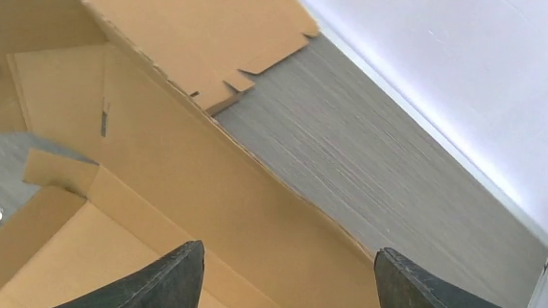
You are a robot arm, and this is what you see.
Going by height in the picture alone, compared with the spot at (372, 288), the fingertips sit higher.
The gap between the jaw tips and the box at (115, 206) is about 0.310 meters.
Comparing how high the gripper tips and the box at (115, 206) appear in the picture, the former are lower.
